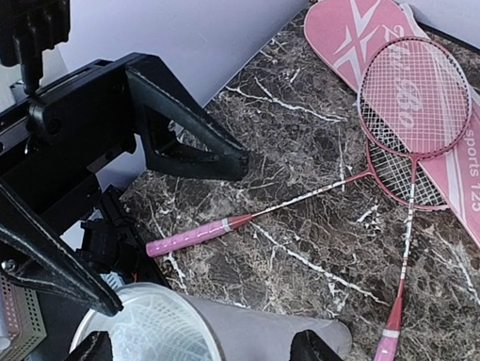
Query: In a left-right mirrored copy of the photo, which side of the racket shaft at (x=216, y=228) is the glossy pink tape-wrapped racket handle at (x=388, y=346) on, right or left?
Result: left
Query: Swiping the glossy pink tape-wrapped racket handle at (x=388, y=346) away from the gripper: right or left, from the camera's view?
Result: right
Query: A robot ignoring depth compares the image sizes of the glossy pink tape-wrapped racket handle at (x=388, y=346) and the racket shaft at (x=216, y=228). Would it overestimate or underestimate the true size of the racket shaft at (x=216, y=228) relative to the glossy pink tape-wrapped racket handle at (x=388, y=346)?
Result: underestimate
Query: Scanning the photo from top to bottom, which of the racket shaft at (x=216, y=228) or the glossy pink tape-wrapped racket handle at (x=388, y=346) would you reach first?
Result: the racket shaft
